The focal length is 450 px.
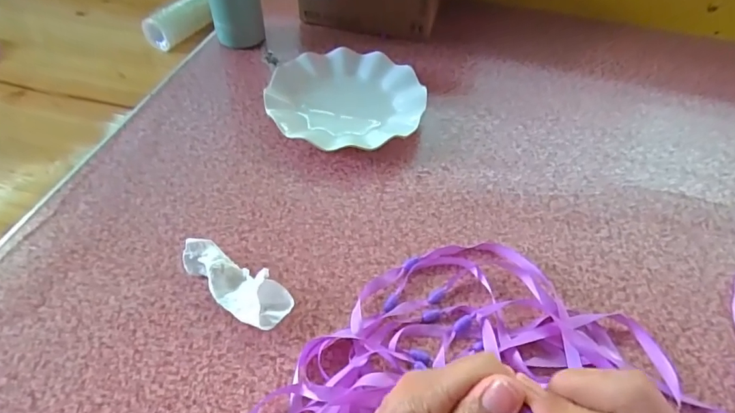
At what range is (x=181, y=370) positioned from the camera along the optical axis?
0.335 meters

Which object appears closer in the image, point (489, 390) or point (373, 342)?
point (489, 390)

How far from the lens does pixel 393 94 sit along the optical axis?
0.549m

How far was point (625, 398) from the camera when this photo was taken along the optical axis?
0.649 ft

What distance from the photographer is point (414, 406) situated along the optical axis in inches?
8.46

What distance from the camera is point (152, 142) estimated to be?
485 mm

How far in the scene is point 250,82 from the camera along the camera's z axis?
1.854ft

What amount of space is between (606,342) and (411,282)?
162 mm

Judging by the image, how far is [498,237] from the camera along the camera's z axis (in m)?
0.428

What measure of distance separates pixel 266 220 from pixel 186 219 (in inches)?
2.97

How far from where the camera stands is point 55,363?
33.2 cm

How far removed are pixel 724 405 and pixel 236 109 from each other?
53.0 cm

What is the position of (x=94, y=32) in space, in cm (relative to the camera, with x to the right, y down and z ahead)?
(-39.9, -25.3, 65.8)

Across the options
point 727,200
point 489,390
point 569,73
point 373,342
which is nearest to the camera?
point 489,390

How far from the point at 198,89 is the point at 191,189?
165 millimetres

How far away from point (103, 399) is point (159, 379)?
0.124 ft

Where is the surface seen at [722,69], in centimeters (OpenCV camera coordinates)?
(49.1, -18.9, 62.3)

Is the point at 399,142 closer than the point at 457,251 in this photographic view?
No

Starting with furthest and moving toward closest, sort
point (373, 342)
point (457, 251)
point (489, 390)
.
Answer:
1. point (457, 251)
2. point (373, 342)
3. point (489, 390)

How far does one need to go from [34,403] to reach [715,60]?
0.859m

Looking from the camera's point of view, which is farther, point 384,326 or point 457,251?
point 457,251

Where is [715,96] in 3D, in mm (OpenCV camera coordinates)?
(458, -144, 593)

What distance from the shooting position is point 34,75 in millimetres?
590
